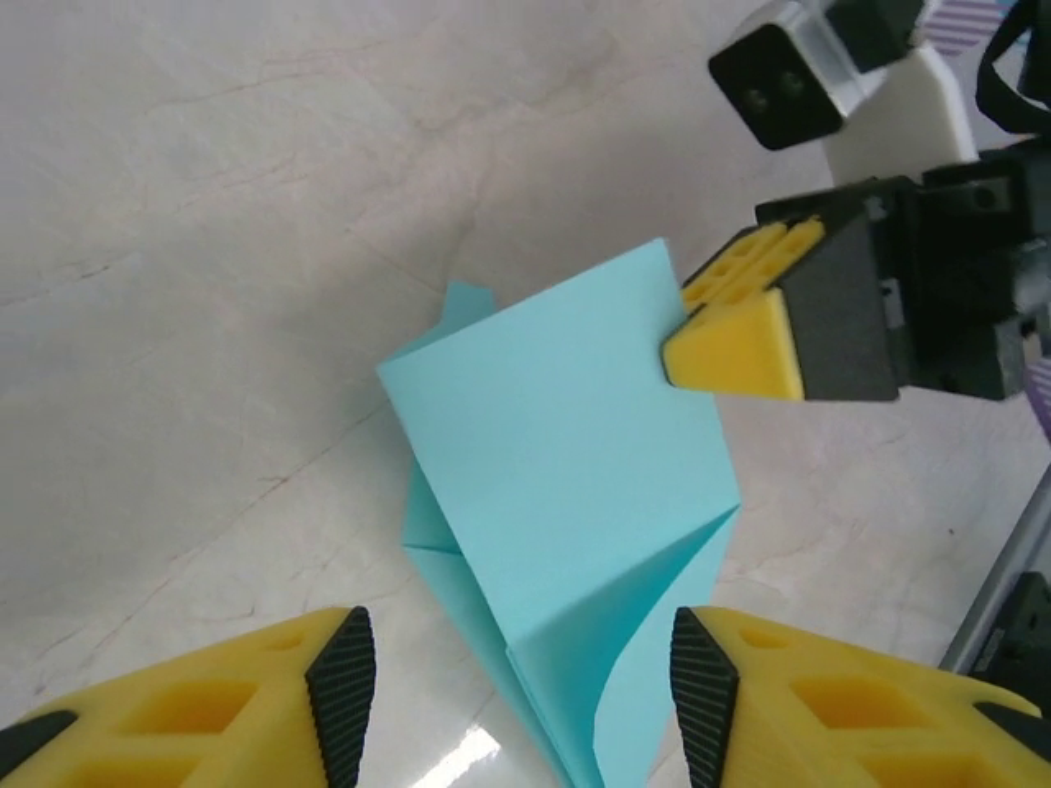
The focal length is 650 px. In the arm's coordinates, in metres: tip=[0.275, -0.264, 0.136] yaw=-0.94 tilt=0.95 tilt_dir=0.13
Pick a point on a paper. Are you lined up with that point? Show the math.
Paper: pixel (575, 499)
Going straight down, the gripper lands at: (288, 635)
Gap right in the picture ≈ 0.070 m
Gap up in the picture ≈ 0.038 m
Picture right, in the arm's axes = (cos(yaw), sin(yaw)) = (cos(-0.94), sin(-0.94)) = (0.590, -0.808)
Picture up, in the arm's axes = (-sin(yaw), cos(yaw)) = (0.808, 0.590)
Move = gap right × picture right + gap up × picture up = 0.070 × (0.590, -0.808) + 0.038 × (0.808, 0.590) = (0.072, -0.034) m
New position = tip + move = (0.275, -0.264) + (0.072, -0.034) = (0.347, -0.298) m
Distance to move = √(0.072² + (-0.034)²) = 0.080 m
Lined up (within 0.02 m)? 0.080 ≥ 0.02, so no
